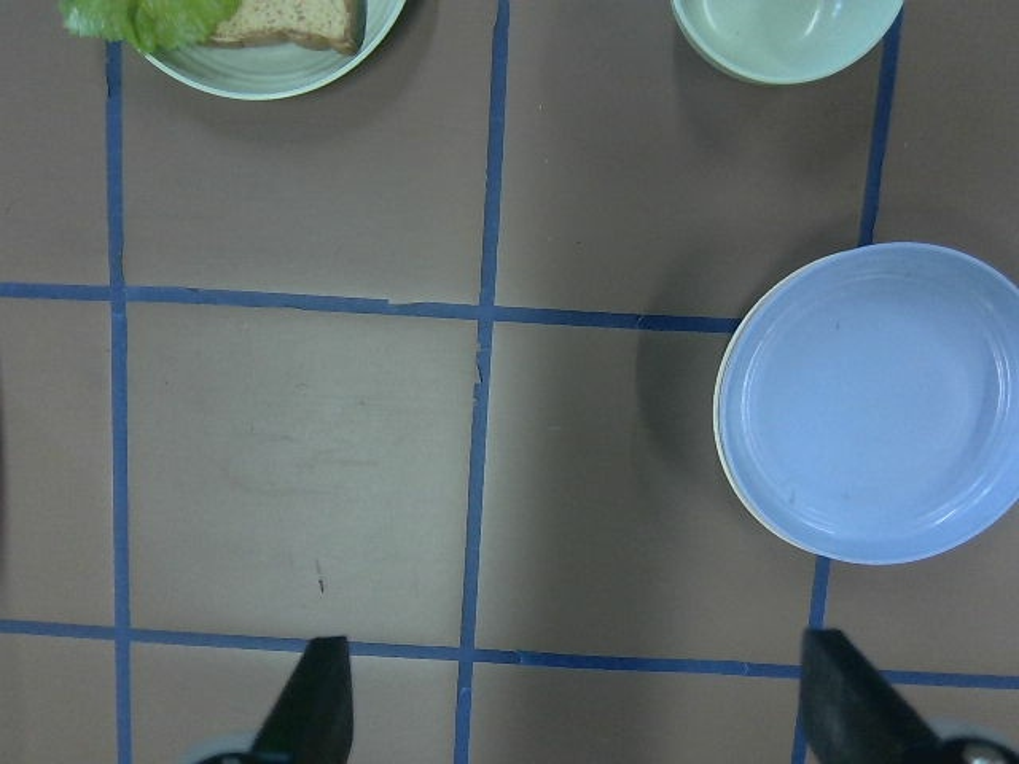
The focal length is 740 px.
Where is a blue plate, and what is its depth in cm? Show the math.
Location: (868, 401)
Edges: (866, 247), (866, 562)
Apparent span = 562 - 247 = 315 px
True span ≈ 20.1 cm
Depth = focal length · true span / apparent span = 740 · 20.1 / 315 = 47.2 cm
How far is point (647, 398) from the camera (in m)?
0.491
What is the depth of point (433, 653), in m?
0.512
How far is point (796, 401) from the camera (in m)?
0.485
